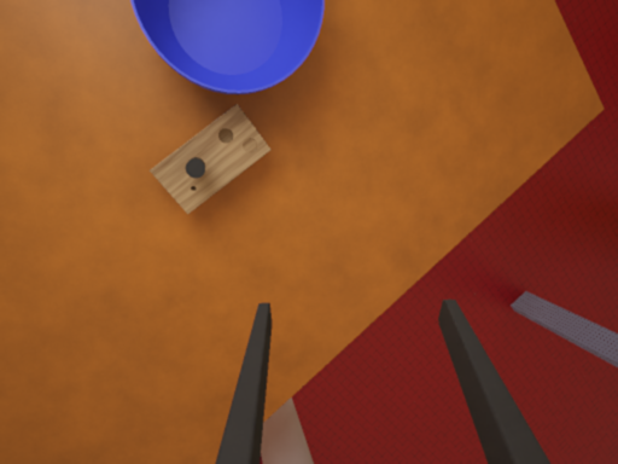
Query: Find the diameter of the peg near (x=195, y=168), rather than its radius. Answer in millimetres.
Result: 17
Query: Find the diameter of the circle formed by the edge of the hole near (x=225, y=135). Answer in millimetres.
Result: 14
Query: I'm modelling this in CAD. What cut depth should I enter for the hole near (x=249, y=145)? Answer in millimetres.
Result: 4
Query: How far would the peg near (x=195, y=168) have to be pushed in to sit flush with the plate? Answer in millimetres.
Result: 38
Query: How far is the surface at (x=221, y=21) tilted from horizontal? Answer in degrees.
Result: 0
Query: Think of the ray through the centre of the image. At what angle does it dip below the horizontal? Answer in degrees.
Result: 71
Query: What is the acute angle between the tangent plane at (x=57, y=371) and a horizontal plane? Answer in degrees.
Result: 0
